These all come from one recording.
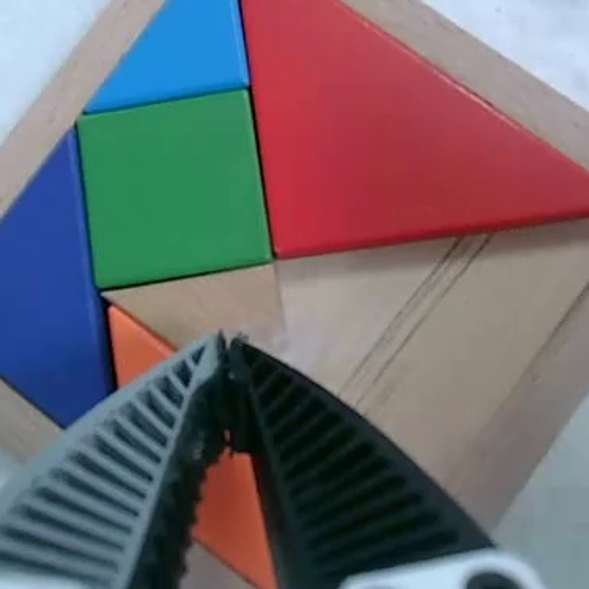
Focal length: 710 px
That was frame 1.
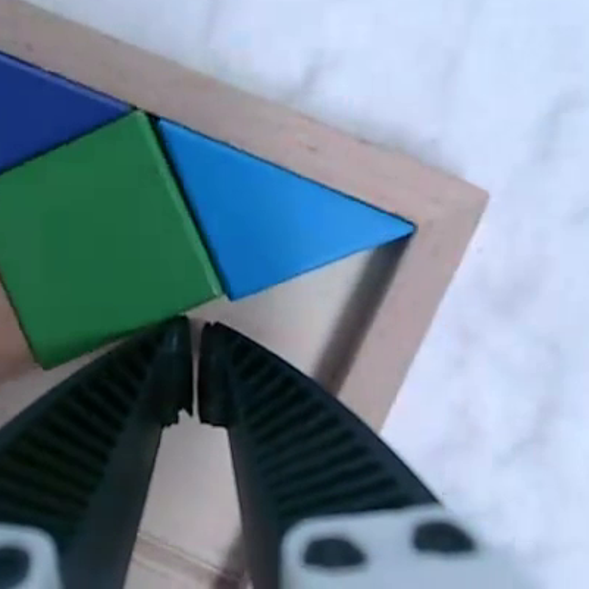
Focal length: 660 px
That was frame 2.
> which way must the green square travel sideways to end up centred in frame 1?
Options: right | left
right
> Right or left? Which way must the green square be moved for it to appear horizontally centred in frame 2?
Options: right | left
right
